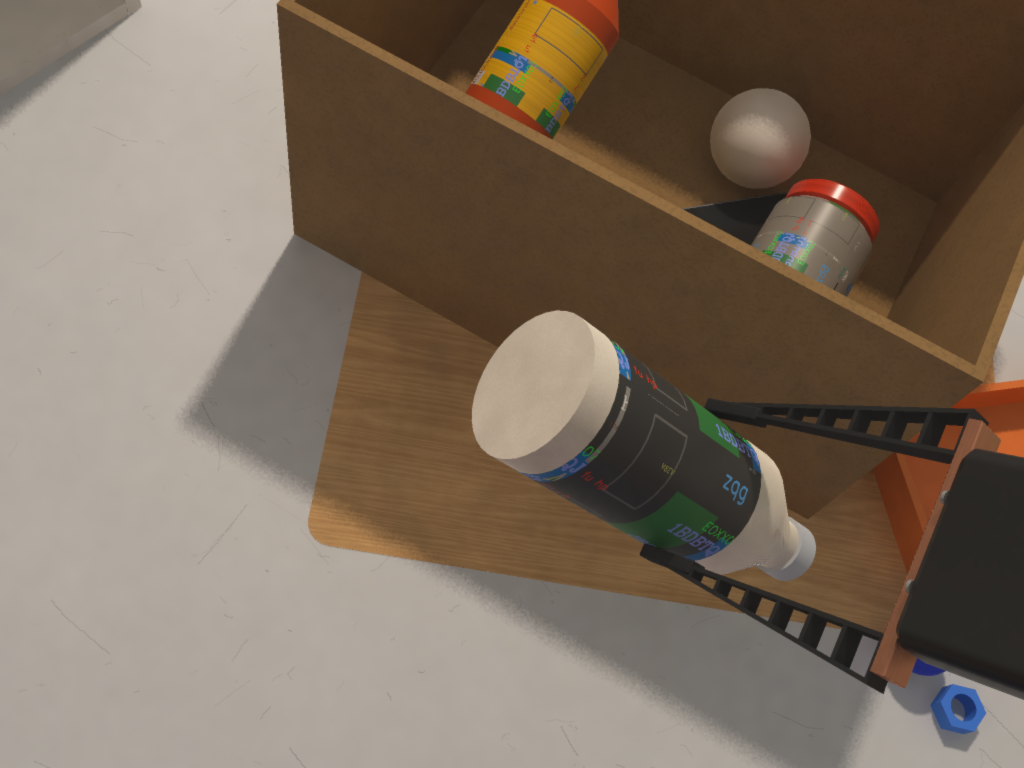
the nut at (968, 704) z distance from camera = 678mm
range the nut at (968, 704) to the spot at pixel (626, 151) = 449mm
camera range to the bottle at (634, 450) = 428mm
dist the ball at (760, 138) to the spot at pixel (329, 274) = 316mm
